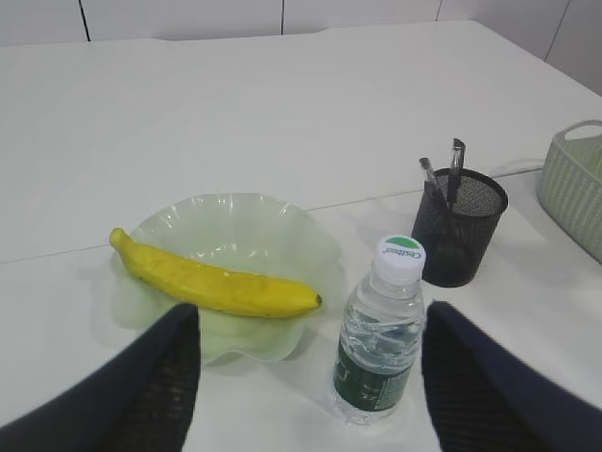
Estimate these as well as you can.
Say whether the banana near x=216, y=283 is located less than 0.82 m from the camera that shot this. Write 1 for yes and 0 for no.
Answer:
1
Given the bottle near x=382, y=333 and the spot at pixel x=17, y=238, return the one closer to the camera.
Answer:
the bottle near x=382, y=333
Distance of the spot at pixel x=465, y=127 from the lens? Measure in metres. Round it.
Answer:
around 0.80 m
